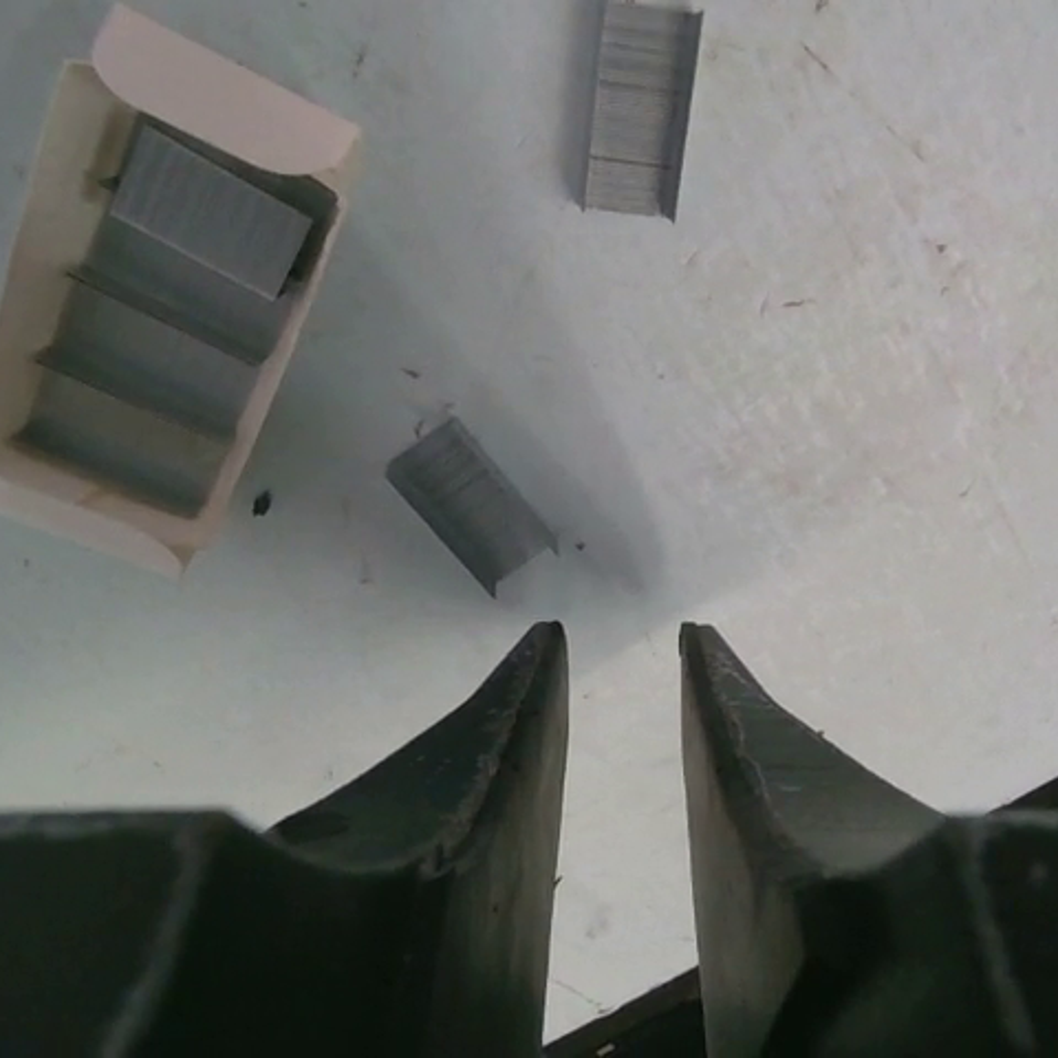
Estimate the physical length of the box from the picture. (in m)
0.065 metres
